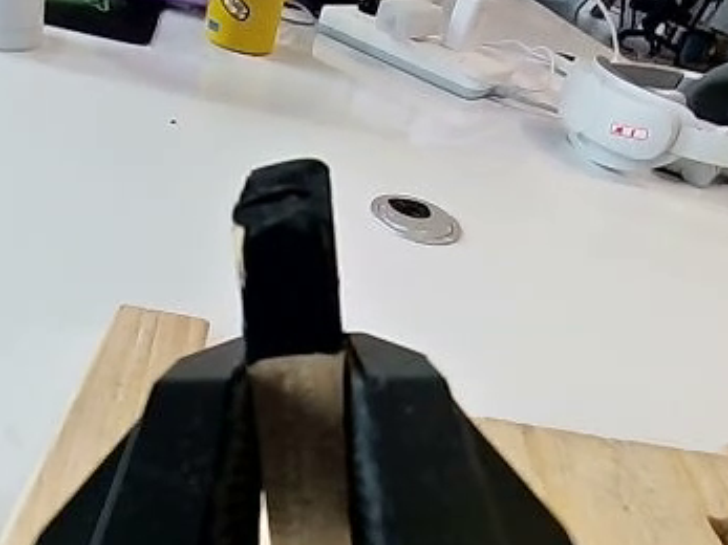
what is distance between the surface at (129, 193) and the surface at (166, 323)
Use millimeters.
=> Straight line: 135 millimeters.
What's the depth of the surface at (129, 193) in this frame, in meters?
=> 0.333 meters.
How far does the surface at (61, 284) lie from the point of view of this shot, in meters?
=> 0.256 meters from the camera.
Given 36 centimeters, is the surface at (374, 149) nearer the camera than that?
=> Nope
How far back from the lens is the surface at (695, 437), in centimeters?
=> The surface at (695, 437) sits about 30.0 centimeters away.
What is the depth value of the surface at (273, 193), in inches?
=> 3.4 inches or so.
